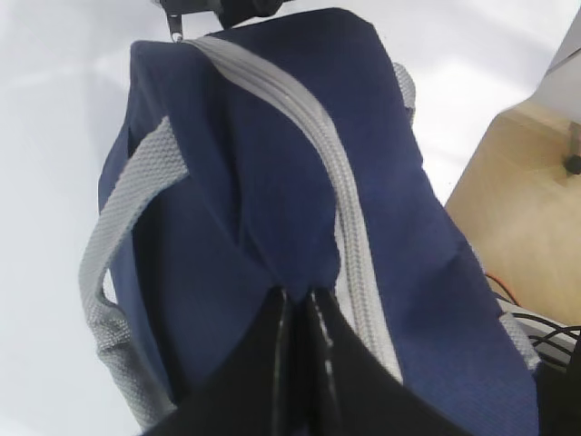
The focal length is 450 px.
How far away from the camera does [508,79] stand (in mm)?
449

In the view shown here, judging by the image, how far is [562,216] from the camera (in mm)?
1288

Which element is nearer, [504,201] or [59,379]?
[59,379]

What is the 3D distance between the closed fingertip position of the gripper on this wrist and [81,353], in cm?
27.7

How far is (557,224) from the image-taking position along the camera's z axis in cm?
127.9

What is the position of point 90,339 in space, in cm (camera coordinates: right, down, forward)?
(-15.0, 10.2, 33.7)

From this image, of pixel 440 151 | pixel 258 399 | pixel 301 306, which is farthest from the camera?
pixel 440 151

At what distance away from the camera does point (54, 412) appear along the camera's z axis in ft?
1.057

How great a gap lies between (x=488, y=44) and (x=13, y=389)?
0.509 metres

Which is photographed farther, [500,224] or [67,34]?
[500,224]

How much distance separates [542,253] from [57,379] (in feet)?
4.153

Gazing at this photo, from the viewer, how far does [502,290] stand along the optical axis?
120.6 cm

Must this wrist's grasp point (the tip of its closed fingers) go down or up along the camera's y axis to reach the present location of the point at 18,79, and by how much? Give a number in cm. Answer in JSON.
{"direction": "up", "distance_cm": 13.3}

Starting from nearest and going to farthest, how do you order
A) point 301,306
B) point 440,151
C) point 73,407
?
point 301,306 < point 73,407 < point 440,151

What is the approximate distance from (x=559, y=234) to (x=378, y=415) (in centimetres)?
142.1

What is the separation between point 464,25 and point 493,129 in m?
0.958

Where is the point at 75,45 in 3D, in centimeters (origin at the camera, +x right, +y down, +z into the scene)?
(-18.3, -13.4, 38.3)

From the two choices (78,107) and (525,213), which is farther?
(525,213)

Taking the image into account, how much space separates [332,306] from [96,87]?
346 millimetres

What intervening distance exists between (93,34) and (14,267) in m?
0.203

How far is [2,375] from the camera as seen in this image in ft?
1.055

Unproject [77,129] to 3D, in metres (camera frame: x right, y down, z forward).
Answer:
(-0.175, -0.060, 0.368)

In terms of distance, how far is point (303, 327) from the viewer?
4.09 inches

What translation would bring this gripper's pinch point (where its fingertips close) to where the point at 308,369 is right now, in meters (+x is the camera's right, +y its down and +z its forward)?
(0.001, 0.005, -0.022)

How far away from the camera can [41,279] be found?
0.340 metres

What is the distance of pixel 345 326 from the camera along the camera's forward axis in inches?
3.72

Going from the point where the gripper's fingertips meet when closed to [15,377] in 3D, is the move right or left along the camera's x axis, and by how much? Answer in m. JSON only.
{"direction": "left", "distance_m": 0.200}
